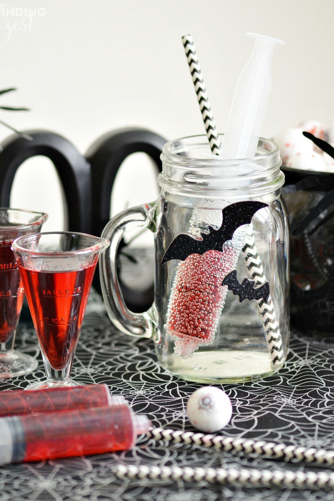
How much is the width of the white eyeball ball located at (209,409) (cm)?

2.4 cm

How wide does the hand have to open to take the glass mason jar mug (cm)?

10.6 cm

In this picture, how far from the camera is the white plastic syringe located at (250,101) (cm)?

53.1 cm

